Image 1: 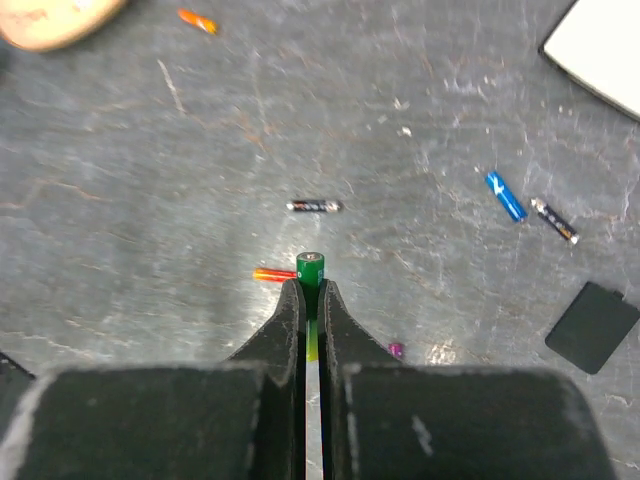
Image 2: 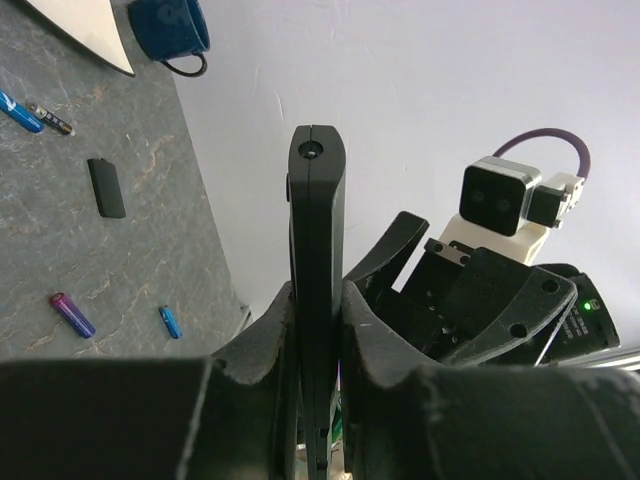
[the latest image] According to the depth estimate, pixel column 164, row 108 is 59.9cm from the camera.
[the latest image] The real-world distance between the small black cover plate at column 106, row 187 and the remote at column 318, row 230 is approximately 36.9cm.
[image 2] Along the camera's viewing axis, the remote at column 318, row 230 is 8.7cm out.
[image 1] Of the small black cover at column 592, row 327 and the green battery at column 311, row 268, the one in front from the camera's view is the green battery.
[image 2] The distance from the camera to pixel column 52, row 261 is 29.5cm.
